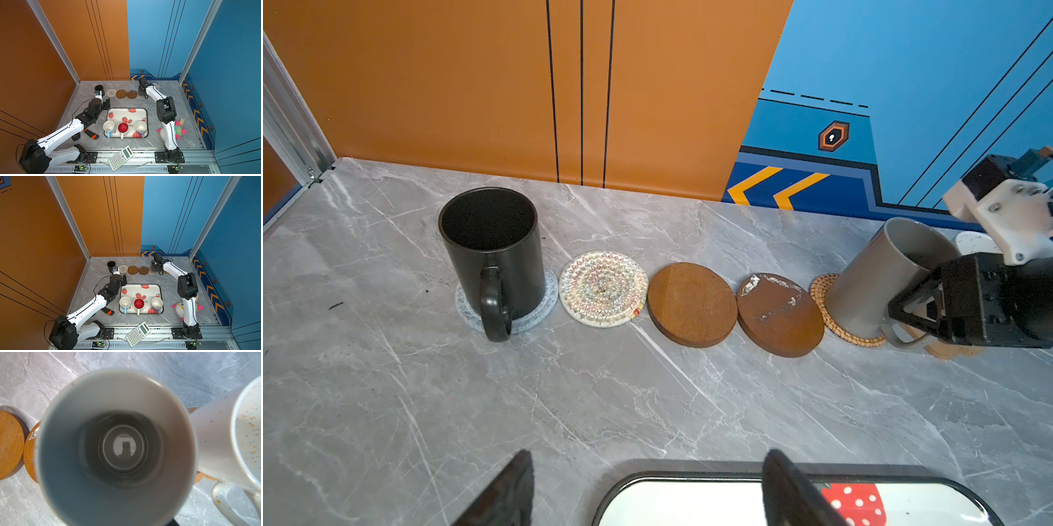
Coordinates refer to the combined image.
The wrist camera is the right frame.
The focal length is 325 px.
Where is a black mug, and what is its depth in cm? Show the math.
Position in the image: (493, 251)
Edge pixels: (458, 276), (540, 244)
Span in pixels = sqrt((540 - 458)^2 + (276 - 244)^2) = 88 px
Real span: about 7.6 cm
Distance from the camera = focal length * real span / span in pixels = 325 * 7.6 / 88 = 28.1 cm
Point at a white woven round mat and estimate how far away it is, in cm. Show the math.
Position in the image: (603, 288)
Edge pixels: (559, 285), (646, 293)
Span in pixels = sqrt((646 - 559)^2 + (293 - 285)^2) = 87 px
Real span: about 10.0 cm
Distance from the camera = focal length * real span / span in pixels = 325 * 10.0 / 87 = 37.4 cm
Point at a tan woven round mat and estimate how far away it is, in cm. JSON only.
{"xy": [821, 288], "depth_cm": 43.7}
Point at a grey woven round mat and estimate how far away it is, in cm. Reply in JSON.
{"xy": [528, 321], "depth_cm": 34.0}
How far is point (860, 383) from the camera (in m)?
0.364
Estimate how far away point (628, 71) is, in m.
0.417
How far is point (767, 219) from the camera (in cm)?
52.3
